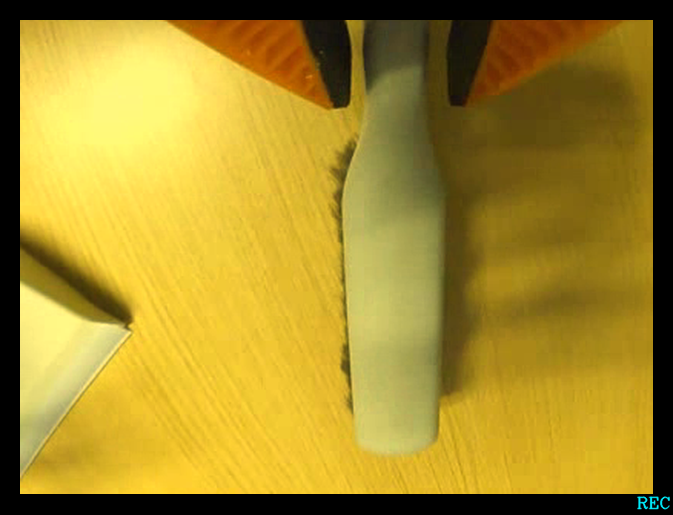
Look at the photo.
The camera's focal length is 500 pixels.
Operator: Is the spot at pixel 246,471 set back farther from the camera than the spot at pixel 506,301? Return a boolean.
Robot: true
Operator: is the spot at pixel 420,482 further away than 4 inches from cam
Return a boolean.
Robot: true
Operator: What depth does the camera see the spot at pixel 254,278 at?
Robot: around 8.2 inches
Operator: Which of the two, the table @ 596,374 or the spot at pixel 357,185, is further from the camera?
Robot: the table @ 596,374
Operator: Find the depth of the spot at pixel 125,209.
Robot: around 7.8 inches
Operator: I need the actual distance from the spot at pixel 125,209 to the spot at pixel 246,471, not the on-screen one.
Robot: around 6.6 inches
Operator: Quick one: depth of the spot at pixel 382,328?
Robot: around 6.2 inches
